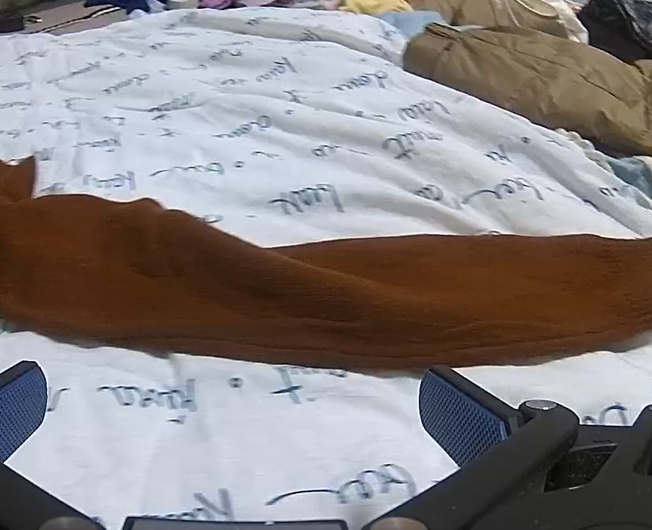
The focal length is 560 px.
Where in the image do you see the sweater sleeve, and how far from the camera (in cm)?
(394,289), 26.1 cm

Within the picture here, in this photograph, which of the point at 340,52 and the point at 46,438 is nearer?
the point at 46,438

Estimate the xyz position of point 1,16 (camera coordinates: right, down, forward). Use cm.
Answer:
(-80.6, -63.5, 115.8)

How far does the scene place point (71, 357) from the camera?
0.766 feet

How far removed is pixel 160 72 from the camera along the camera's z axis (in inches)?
20.84

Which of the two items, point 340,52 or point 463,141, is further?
point 340,52

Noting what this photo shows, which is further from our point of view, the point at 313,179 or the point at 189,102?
the point at 189,102

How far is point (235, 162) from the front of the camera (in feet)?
1.239

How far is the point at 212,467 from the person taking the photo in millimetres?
196

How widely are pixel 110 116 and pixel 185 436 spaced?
1.109 ft

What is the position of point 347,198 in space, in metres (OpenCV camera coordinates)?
(0.013, -0.038, 0.329)

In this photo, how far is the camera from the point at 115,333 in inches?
9.62

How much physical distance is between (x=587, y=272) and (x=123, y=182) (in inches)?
11.53

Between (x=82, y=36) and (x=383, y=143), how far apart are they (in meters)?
0.495

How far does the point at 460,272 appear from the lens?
278 mm

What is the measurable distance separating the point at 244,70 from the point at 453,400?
0.476 meters

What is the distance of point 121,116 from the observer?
44.9 centimetres

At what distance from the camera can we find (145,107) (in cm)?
46.1
